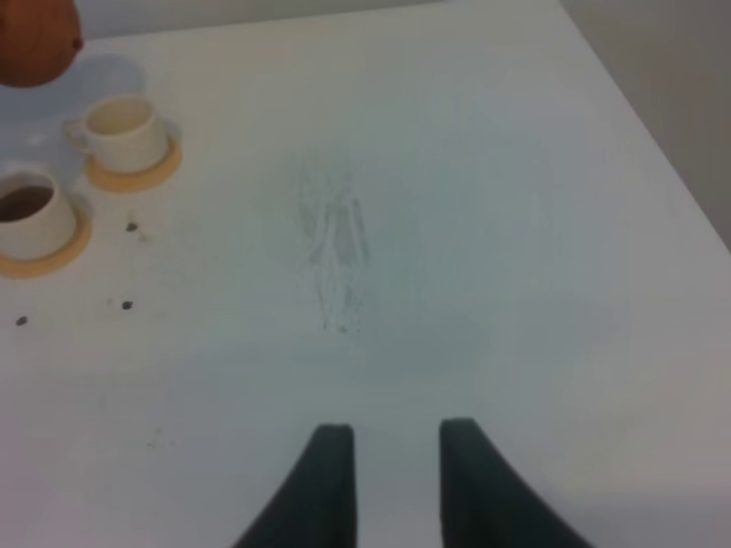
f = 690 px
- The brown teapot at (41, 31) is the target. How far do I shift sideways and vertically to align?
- It needs 20.1 centimeters left and 5.1 centimeters up.
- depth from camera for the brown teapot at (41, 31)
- I'd estimate 42.7 centimeters.
